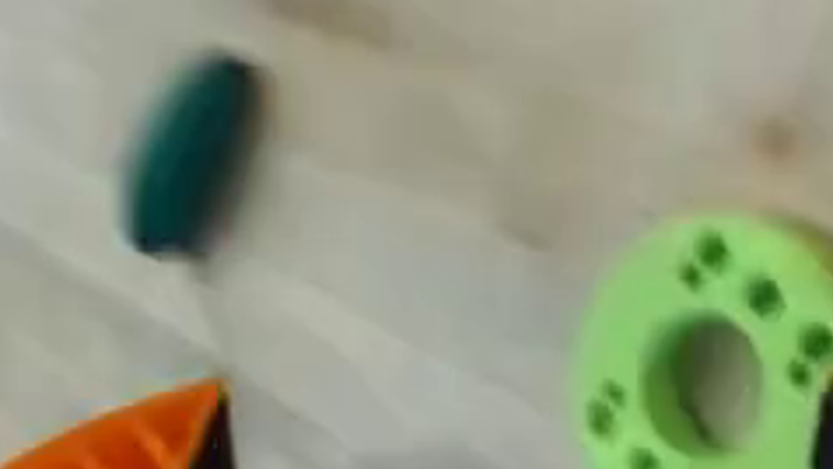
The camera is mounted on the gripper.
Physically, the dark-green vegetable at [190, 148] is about 8 cm in length.
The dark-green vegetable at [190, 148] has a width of 4 cm.
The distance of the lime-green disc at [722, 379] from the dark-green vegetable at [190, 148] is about 24 cm.
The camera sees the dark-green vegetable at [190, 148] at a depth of 49 cm.
